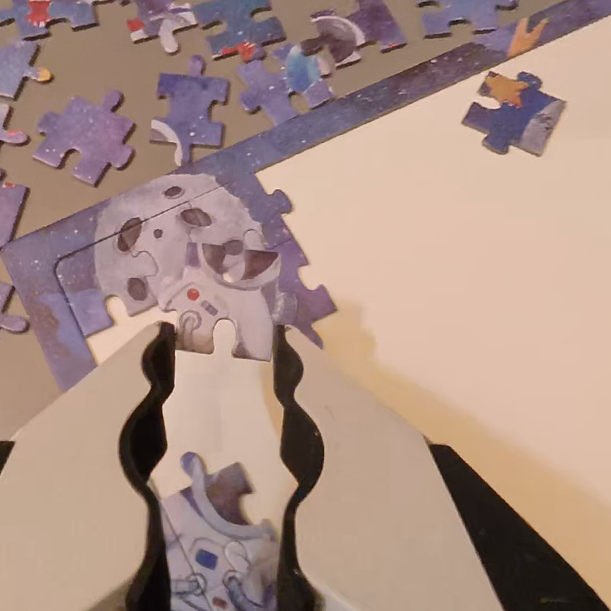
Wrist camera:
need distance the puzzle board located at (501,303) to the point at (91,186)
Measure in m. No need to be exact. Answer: 0.15
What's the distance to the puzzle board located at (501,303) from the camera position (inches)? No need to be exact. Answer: 8
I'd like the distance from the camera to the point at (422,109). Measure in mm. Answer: 237
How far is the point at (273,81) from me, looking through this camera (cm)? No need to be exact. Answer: 23
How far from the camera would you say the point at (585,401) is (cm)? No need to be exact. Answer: 20
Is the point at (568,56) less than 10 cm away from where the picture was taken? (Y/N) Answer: N
